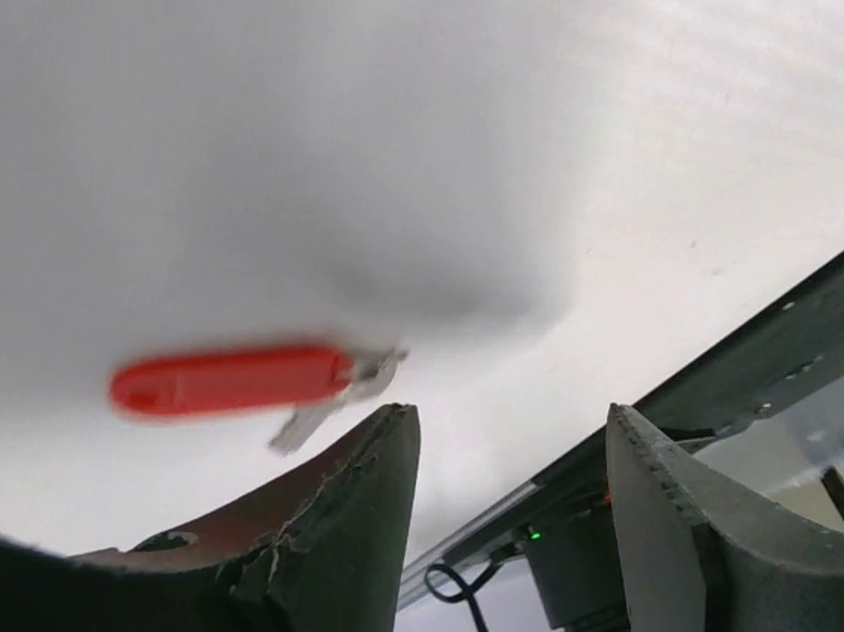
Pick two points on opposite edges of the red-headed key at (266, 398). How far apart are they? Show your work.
Physical size ≈ 5.9 cm
Edge pixels: (114, 409), (384, 391)
Size in the image = √((384 - 114)² + (409 - 391)²) = 271 px
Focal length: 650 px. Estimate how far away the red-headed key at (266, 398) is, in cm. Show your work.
Distance = focal length × physical size / size in the image = 650 × 5.9 / 271 = 14.2 cm
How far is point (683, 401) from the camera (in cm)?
27.9
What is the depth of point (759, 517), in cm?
8.1
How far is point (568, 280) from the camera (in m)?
0.15
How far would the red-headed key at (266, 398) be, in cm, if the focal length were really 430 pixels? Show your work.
Distance = focal length × physical size / size in the image = 430 × 5.9 / 271 = 9.4 cm
